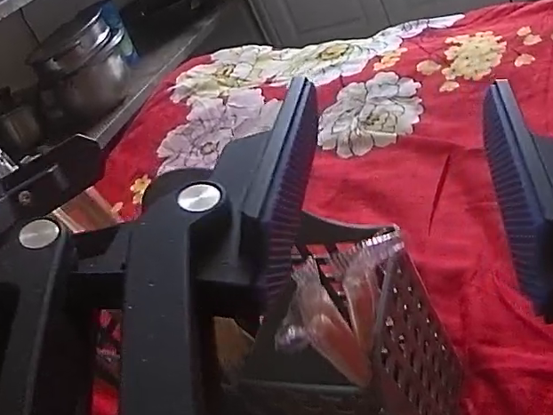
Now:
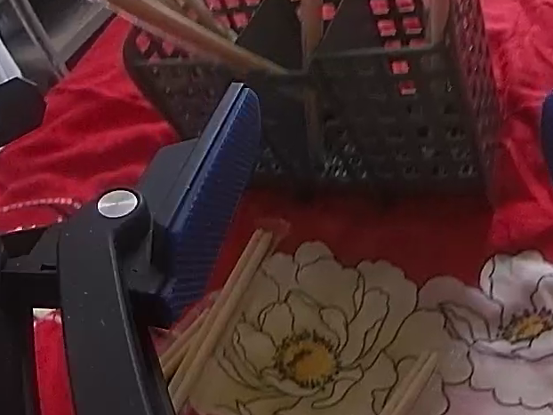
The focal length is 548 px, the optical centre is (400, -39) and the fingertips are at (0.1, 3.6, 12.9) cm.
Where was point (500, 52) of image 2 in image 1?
[460, 298]
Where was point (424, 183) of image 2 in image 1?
out of view
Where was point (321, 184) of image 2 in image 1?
out of view
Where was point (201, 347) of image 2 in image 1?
out of view
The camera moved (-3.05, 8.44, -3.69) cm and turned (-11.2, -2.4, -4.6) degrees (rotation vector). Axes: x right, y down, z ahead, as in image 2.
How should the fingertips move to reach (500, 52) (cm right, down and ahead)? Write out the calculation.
In image 1: (460, 298)
Lens distortion: too large to triangulate
Estimated depth ≈ 34.2 cm
Right of the camera ≈ 6.4 cm
Down from the camera ≈ 5.8 cm
Offset = (right, down, depth) − fingertips = (6.4, 5.8, 34.2) − (0.1, 3.6, 12.9) = (6.3, 2.2, 21.3) cm
Would closing now pinch that exact spot? no
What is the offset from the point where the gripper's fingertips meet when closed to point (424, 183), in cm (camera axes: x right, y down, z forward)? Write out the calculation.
In image 1: out of view, so can't triangulate
Estimated depth ≈ 26.1 cm
Right of the camera ≈ 1.2 cm
Down from the camera ≈ 11.3 cm
Offset = (right, down, depth) − fingertips = (1.2, 11.3, 26.1) − (0.1, 3.6, 12.9) = (1.1, 7.7, 13.2) cm
Would closing now pinch that exact spot? no
